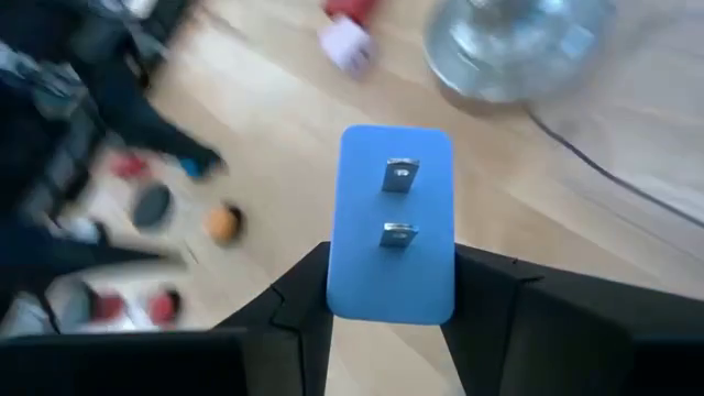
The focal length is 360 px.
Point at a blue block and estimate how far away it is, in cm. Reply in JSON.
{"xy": [389, 284], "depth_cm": 7.7}
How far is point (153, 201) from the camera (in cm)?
30.7
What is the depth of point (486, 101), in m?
0.298
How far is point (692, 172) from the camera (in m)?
0.225
